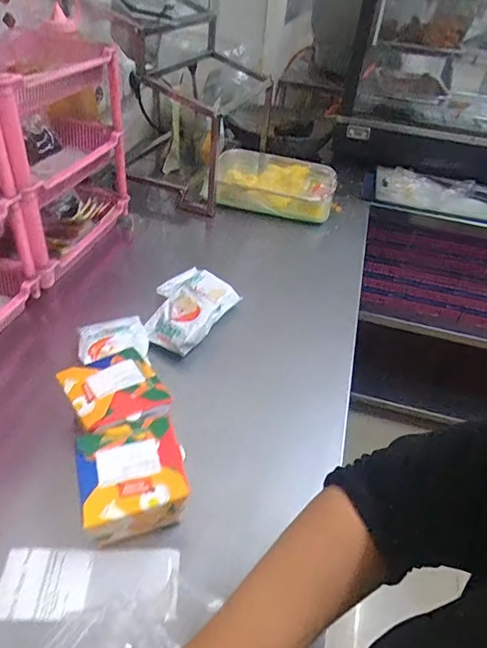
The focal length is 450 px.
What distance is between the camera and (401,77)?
144.2 centimetres

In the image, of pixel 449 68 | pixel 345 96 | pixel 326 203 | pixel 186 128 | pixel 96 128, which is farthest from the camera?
pixel 345 96

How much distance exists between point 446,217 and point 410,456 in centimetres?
96.9

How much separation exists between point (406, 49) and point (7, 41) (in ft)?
3.361

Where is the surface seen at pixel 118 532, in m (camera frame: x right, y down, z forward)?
(-0.126, 0.210, 0.457)

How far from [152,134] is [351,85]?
39.22 inches

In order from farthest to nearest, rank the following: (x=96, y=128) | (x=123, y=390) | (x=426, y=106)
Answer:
1. (x=426, y=106)
2. (x=96, y=128)
3. (x=123, y=390)

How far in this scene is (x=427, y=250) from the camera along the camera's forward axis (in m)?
1.240

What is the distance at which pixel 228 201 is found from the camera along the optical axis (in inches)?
39.87

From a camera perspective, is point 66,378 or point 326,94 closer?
point 66,378

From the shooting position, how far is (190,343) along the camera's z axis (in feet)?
2.168

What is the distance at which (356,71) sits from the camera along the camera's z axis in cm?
160.3

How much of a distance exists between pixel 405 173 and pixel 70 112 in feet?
2.679

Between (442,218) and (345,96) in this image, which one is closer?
(442,218)

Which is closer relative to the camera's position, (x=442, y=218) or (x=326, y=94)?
(x=442, y=218)

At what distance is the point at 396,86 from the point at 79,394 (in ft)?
4.788

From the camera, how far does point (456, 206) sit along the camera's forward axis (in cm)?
115.7

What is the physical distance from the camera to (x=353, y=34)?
1.366 metres

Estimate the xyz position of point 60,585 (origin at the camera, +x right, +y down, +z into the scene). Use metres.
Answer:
(-0.173, 0.247, 0.429)

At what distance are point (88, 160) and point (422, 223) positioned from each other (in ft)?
2.769

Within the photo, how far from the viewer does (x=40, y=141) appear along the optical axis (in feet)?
2.641

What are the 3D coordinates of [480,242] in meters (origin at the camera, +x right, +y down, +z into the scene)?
(0.606, -0.210, 1.162)

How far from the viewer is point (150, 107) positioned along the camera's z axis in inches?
43.08
